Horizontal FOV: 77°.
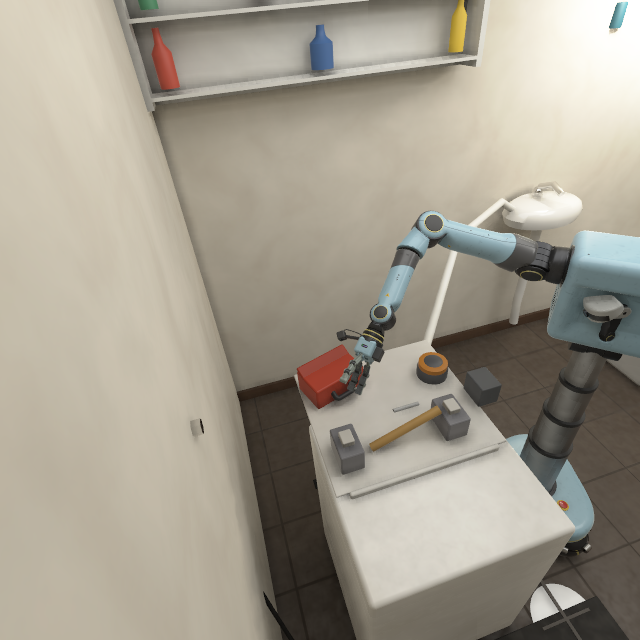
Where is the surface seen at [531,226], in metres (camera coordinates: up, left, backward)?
(0.516, -1.168, -2.221)

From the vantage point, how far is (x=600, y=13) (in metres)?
1.91

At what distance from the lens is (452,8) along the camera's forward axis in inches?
65.70

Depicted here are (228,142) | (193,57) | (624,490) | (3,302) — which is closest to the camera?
(3,302)

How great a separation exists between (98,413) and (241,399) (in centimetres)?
234.3

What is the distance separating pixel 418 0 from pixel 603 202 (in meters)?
1.83

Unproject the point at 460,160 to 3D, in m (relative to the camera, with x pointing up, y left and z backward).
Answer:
(0.849, -0.748, -2.141)

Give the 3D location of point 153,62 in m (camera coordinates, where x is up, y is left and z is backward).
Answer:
(0.953, 0.616, -1.488)

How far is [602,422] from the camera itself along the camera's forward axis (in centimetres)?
234.9

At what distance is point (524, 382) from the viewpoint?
8.626 ft

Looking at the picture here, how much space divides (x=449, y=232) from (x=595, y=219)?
211.1 centimetres

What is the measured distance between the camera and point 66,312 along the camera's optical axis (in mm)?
379

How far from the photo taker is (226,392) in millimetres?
1883

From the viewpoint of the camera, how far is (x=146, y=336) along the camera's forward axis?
65.5 centimetres

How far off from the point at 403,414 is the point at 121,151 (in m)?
1.17

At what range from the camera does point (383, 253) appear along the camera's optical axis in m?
2.35

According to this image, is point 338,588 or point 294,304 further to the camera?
point 294,304

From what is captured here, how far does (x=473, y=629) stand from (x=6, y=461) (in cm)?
178.1

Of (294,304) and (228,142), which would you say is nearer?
(228,142)

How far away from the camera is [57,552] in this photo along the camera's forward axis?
0.896ft

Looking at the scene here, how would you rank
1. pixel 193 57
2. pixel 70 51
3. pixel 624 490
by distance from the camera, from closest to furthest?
pixel 70 51, pixel 193 57, pixel 624 490

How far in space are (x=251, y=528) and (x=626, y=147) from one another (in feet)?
9.56

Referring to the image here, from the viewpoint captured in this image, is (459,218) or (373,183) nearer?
(373,183)
